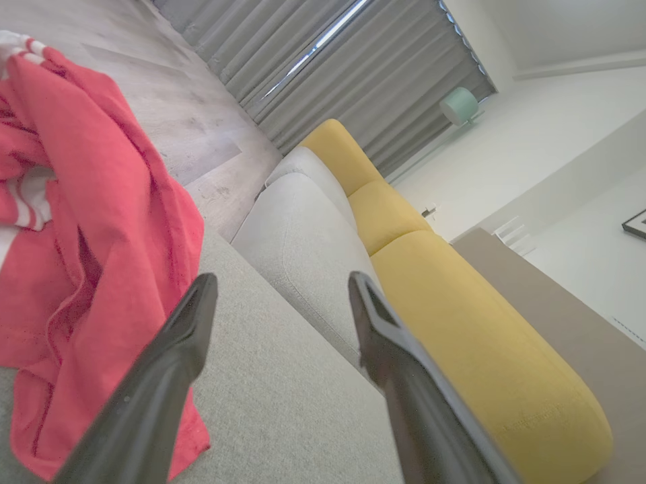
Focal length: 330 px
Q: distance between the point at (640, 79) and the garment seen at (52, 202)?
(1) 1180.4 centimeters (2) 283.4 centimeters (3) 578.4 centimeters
(2) 283.4 centimeters

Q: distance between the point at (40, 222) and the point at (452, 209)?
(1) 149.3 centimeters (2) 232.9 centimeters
(2) 232.9 centimeters

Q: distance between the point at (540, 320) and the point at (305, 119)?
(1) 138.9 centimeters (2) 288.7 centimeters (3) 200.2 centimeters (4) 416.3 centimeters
(2) 288.7 centimeters

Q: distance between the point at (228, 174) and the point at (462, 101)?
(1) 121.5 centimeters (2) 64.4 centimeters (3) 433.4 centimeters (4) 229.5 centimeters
(4) 229.5 centimeters

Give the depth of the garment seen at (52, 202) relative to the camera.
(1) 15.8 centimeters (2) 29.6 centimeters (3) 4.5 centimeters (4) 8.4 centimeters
(1) 15.8 centimeters

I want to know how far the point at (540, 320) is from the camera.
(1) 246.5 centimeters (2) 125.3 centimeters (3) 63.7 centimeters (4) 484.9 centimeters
(2) 125.3 centimeters

